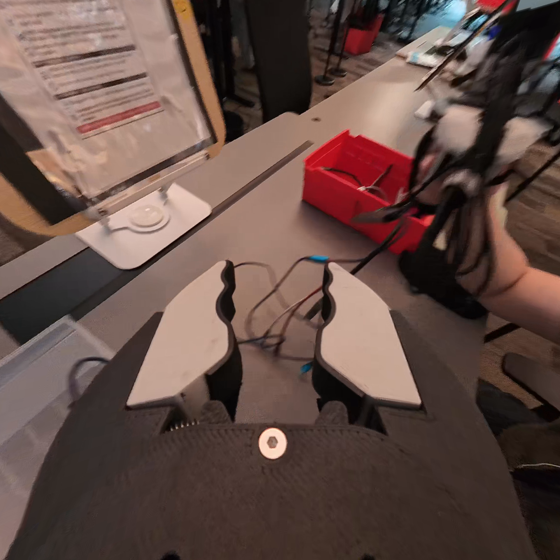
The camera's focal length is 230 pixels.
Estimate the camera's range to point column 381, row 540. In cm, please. Approximately 3.8 cm.
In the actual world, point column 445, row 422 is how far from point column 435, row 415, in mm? They're about 2 mm apart.
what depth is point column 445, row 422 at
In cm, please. Depth: 5.7 cm.
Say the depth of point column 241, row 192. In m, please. Roughly 0.575 m.
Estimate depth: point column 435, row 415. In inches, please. 2.3 in from the camera.
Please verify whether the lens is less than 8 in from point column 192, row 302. yes
